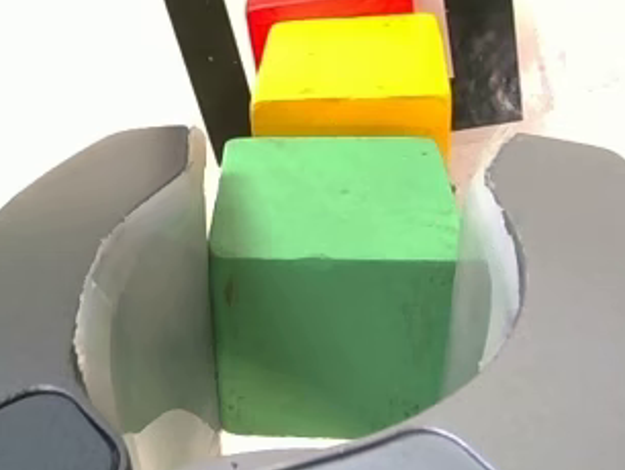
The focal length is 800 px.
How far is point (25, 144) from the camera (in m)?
0.279
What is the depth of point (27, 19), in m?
0.251
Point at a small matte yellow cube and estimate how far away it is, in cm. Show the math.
Location: (340, 76)
Endpoints: (262, 67), (449, 87)
Span in pixels = √((449 − 262)² + (87 − 67)²) = 188 px
True span ≈ 4.0 cm
Distance = focal length × true span / span in pixels = 800 × 4.0 / 188 = 17.0 cm
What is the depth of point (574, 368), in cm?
6.6
